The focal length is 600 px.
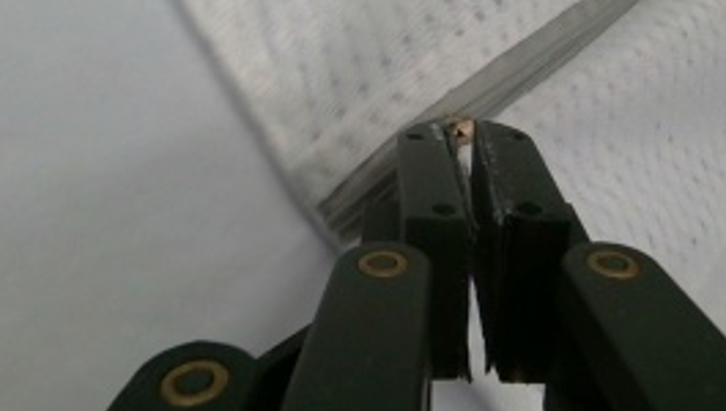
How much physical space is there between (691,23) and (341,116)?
125 millimetres

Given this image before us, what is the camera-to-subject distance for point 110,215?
0.11 metres

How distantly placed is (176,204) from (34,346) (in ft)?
0.10

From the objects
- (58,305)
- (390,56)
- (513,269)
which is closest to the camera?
(513,269)

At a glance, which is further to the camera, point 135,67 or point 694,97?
point 694,97

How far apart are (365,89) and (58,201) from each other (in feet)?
0.20

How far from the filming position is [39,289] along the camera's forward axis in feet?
0.33

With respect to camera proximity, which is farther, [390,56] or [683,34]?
[683,34]

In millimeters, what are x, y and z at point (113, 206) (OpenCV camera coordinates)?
(-43, 0, 107)

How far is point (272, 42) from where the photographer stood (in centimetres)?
12.2

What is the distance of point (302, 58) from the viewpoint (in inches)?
4.90

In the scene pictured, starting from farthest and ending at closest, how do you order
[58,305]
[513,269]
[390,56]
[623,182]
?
[623,182]
[390,56]
[58,305]
[513,269]

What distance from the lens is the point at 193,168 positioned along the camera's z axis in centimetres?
11.3

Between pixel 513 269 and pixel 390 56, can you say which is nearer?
pixel 513 269

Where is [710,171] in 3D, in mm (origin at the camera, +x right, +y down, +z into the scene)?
(106, -10, 174)

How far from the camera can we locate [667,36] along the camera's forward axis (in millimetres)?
168

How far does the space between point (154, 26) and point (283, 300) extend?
0.189 feet

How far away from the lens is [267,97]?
120mm

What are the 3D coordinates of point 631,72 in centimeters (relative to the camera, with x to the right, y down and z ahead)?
(7.6, -3.8, 16.2)

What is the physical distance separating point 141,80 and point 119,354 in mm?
49

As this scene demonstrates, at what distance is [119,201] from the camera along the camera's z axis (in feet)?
0.35

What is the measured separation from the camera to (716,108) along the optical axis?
17.7 centimetres

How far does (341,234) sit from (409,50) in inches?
1.75
